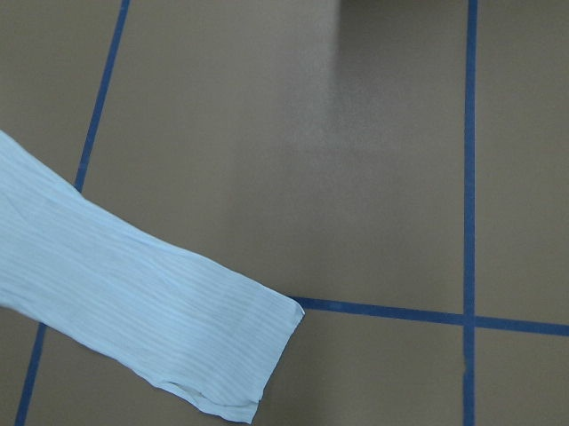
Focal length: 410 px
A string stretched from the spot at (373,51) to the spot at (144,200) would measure 0.294 meters.
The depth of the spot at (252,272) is 0.399 meters.
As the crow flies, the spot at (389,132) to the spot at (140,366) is 0.335 meters.
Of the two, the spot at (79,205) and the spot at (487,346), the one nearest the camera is the spot at (487,346).
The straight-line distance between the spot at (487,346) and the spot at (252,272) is 0.224 meters.
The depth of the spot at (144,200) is 0.426 meters.
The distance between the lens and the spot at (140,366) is 0.382 meters.
